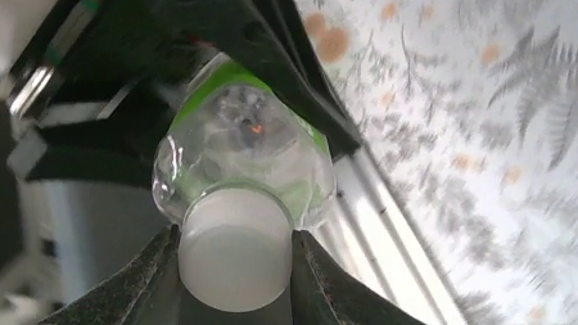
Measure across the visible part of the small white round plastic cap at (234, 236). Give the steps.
Physical size: about 3.5 cm
Endpoints: (232, 311), (236, 188)
Apparent size = sqrt((236 - 232)^2 + (311 - 188)^2) = 123 px
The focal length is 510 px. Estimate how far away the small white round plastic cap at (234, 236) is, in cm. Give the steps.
Distance = focal length * physical size / apparent size = 510 * 3.5 / 123 = 14.5 cm
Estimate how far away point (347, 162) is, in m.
0.501
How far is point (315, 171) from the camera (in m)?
0.175
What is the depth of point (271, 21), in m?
0.208
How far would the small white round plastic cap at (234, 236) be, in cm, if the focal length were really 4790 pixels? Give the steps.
Distance = focal length * physical size / apparent size = 4790 * 3.5 / 123 = 136.3 cm
